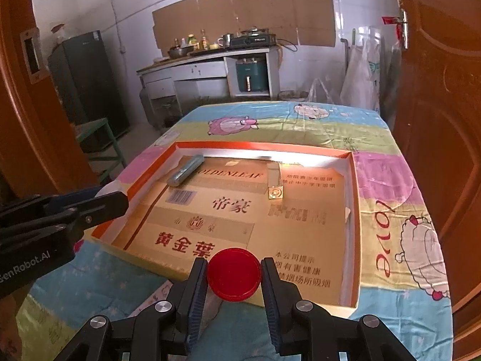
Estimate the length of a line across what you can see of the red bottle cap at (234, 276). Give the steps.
Physical span ≈ 3.1 cm
Opposite edges: (234, 247), (234, 302)
Apparent span = 302 − 247 = 55 px
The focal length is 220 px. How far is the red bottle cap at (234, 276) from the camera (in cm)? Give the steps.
Distance from the camera = focal length × physical span ÷ apparent span = 220 × 3.1 ÷ 55 = 12.4 cm
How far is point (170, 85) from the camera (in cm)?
165.9
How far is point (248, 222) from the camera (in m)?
0.253
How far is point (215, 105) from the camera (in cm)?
62.4
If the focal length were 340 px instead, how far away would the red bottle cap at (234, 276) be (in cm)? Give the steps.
Distance from the camera = focal length × physical span ÷ apparent span = 340 × 3.1 ÷ 55 = 19.2 cm
